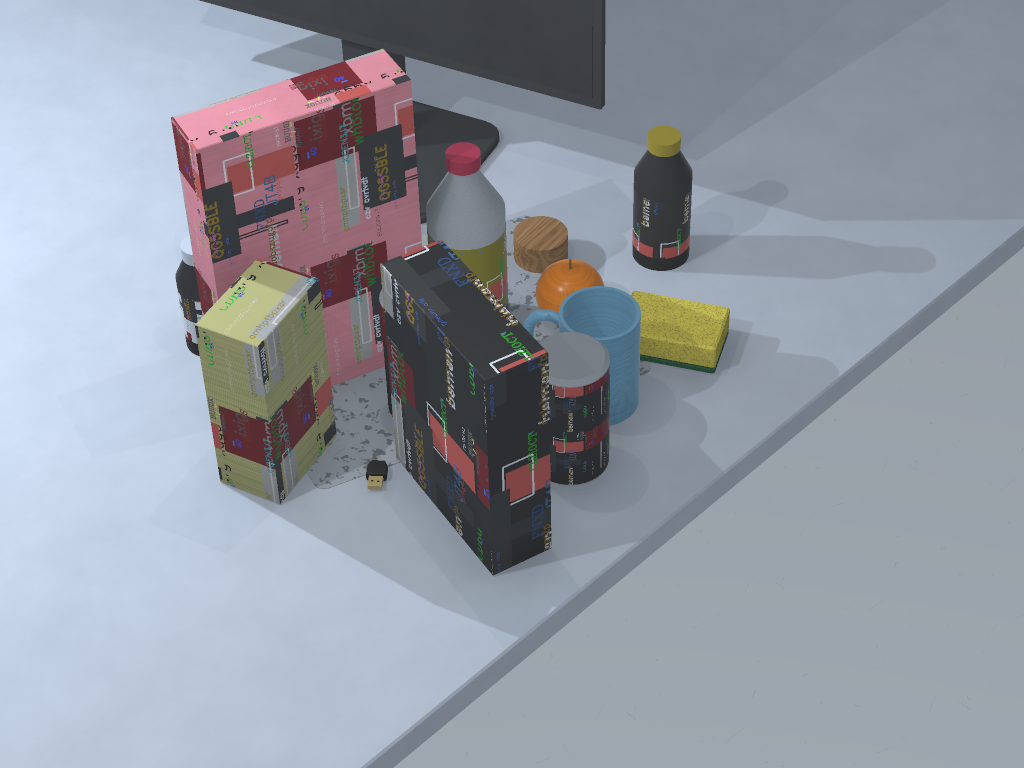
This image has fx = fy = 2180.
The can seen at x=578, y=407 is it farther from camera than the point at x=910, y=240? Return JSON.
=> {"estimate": false}
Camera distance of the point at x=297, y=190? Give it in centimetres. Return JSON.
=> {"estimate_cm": 177}
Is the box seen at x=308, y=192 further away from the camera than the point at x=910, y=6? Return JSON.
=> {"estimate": false}
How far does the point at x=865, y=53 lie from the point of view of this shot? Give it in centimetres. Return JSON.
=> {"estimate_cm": 229}
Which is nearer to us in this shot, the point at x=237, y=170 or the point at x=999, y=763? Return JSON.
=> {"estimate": "point at x=237, y=170"}
